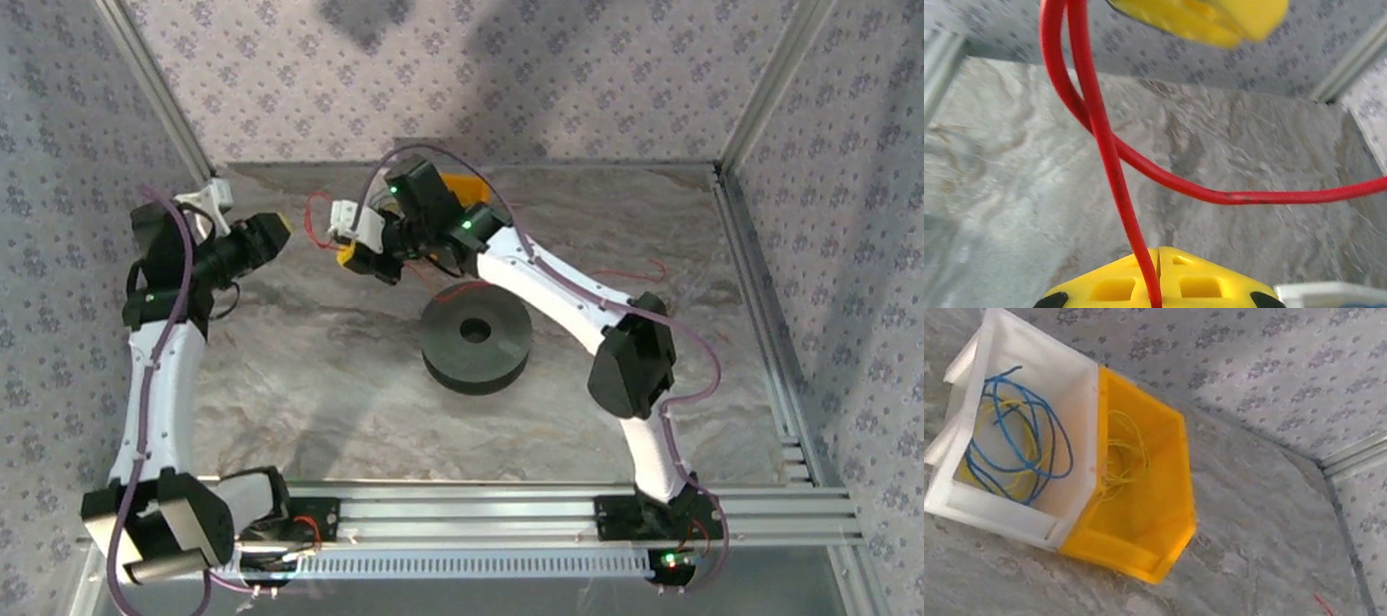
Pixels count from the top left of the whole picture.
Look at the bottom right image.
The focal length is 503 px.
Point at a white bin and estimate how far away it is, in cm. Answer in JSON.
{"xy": [995, 516], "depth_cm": 38.9}
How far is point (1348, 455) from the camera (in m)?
0.965
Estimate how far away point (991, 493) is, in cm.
40.6
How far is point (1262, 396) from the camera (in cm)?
77.7
